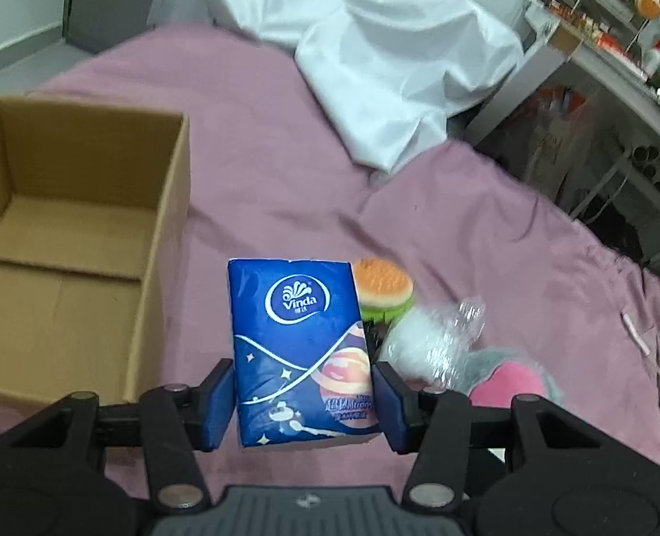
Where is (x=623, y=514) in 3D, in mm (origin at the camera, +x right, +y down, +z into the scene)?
(47, 38, 47)

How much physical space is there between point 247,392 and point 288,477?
0.123 m

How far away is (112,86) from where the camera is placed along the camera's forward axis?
1.258 ft

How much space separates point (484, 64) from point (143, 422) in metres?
0.663

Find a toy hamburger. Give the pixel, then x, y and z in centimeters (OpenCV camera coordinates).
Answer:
[383, 284], at (3.8, 1.2, 30.1)

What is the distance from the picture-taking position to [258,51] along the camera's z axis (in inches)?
20.26

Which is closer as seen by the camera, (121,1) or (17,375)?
(17,375)

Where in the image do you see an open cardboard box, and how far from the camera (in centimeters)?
[23,253], 24.1 centimeters

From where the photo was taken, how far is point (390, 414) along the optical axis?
0.360ft

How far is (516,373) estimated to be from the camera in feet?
0.755

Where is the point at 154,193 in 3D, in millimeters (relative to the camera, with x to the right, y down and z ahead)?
(-126, -54, 289)

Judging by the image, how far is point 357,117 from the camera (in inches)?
18.16

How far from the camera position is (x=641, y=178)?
714 mm

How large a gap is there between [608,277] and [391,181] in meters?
0.339

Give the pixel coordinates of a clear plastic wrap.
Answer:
(432, 339)

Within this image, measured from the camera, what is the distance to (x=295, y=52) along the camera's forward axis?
0.519 meters

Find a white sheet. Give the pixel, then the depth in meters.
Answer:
(369, 28), 0.580 meters

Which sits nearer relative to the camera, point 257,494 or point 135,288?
point 257,494

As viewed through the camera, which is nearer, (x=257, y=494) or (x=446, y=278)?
(x=257, y=494)

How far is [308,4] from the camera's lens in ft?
1.884

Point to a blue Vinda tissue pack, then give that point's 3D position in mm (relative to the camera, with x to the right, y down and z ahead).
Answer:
(306,350), at (-8, 27, 138)

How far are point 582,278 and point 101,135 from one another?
0.527 m
